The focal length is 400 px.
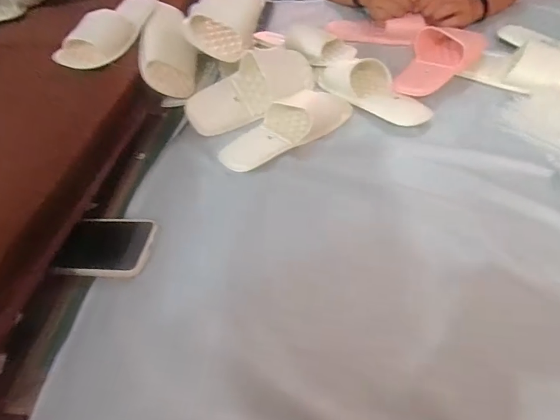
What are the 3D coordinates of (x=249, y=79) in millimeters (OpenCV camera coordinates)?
(-50, -220, 671)

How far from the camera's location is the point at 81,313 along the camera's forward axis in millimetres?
453

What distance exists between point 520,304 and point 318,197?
27.2cm

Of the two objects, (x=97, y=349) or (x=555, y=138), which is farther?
(x=555, y=138)

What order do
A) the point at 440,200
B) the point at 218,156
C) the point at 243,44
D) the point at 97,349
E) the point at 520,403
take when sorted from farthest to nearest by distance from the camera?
1. the point at 243,44
2. the point at 218,156
3. the point at 440,200
4. the point at 97,349
5. the point at 520,403

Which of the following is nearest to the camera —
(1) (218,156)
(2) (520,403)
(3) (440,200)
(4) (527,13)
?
(2) (520,403)

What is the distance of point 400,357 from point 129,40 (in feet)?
2.041

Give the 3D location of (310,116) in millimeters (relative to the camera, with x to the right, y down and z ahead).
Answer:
(46, -144, 612)

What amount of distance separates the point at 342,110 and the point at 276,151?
0.140 meters

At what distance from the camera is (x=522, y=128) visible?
1.928 feet

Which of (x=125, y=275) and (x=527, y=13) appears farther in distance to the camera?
(x=527, y=13)

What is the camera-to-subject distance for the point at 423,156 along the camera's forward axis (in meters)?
0.589

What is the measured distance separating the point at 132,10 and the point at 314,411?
667 mm

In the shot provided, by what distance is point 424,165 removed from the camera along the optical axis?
0.579m

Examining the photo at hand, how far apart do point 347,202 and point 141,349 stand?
12.42 inches

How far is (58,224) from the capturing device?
44.4 centimetres

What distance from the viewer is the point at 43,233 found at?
42.6 cm

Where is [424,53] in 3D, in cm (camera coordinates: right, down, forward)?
(26.2, -28.2, 71.3)

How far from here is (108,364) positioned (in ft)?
1.365

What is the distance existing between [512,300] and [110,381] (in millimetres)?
422

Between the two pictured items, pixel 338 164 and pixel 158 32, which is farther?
pixel 158 32

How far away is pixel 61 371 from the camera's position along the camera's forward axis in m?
0.413

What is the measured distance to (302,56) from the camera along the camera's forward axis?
0.699 m
